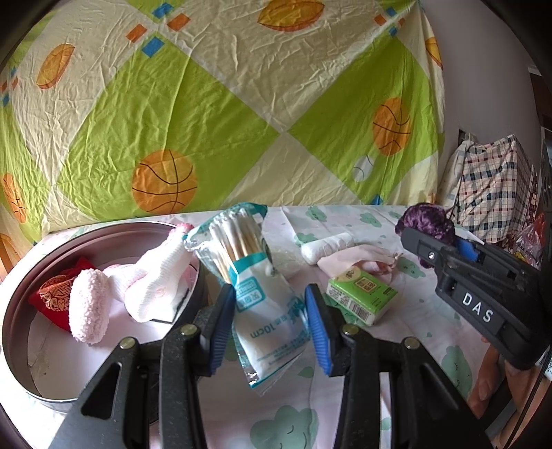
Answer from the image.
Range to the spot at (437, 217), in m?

0.119 m.

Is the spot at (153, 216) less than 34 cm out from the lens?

No.

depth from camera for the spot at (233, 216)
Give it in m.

0.134 m.

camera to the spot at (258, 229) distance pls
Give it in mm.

138 mm.

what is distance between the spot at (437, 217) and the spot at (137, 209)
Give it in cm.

50.8 cm.

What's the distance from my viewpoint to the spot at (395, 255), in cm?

29.0 cm.

